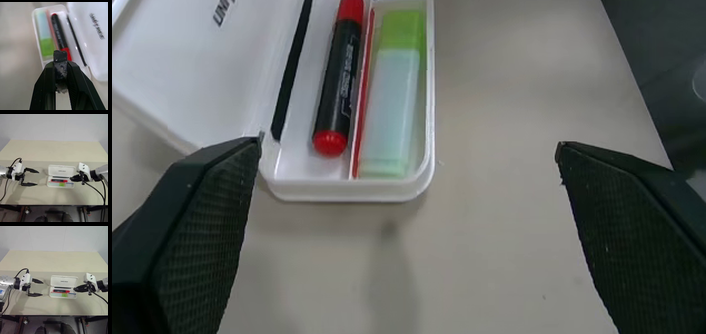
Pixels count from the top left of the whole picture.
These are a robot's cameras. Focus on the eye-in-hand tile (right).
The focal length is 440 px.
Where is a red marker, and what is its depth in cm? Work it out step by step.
Location: (339, 74)
Endpoints: (326, 72), (355, 77)
Size in pixels = √((355 − 326)² + (77 − 72)²) = 29 px
Physical size ≈ 1.6 cm
Distance = focal length × physical size ÷ size in pixels = 440 × 1.6 ÷ 29 = 24.3 cm
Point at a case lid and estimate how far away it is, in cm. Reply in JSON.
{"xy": [193, 23], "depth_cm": 18.2}
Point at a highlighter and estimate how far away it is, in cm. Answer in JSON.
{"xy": [392, 95], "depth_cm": 22.0}
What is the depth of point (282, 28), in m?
0.253
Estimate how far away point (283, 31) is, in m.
0.253
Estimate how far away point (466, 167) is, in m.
0.216
